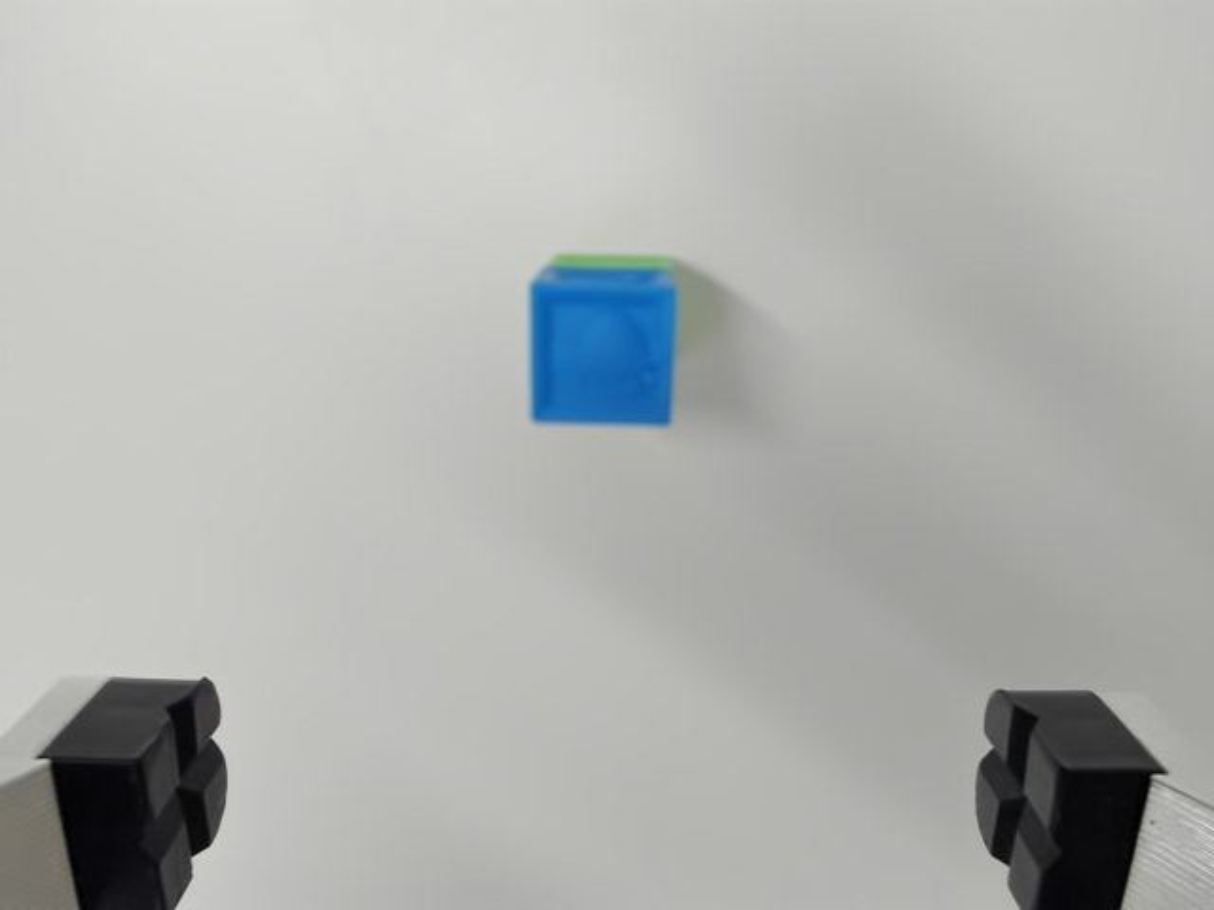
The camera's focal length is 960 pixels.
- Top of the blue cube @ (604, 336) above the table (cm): 10.4
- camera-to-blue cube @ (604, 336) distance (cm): 35.9
